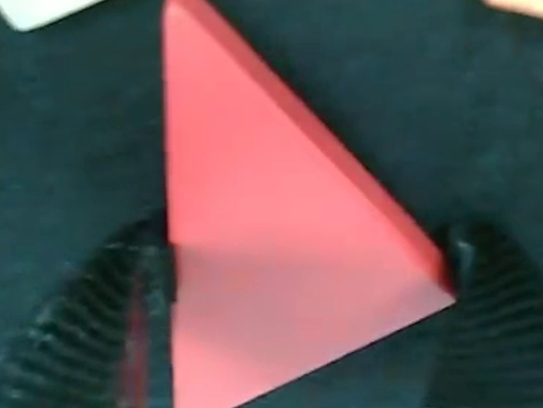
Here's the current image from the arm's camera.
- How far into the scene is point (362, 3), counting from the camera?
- around 3.4 in
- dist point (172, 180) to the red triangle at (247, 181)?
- around 0.5 in
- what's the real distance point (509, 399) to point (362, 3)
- around 2.1 in
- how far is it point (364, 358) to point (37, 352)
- around 2.6 in
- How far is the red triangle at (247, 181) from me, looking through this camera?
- around 4.1 in
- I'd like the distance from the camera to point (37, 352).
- around 3.6 in
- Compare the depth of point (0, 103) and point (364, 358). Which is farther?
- point (364, 358)
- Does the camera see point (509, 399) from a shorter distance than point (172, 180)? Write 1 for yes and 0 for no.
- 1
